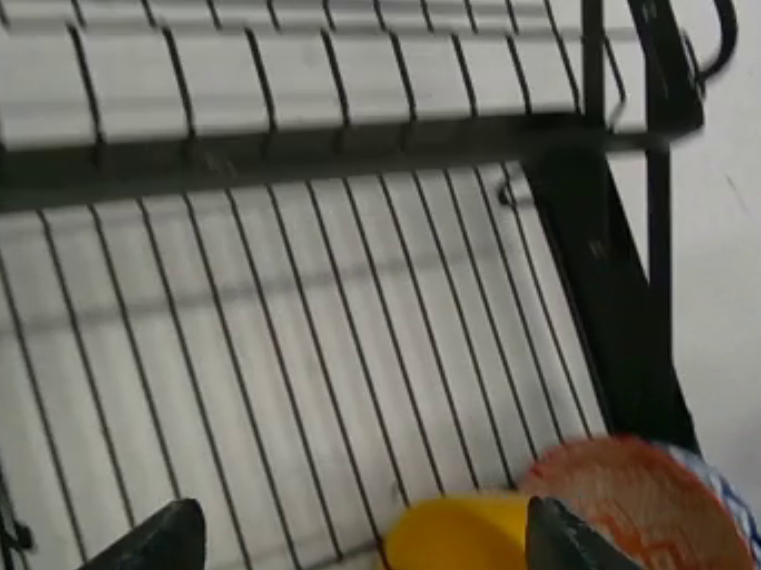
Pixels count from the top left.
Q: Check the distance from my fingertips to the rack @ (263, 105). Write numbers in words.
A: Twenty-seven centimetres.
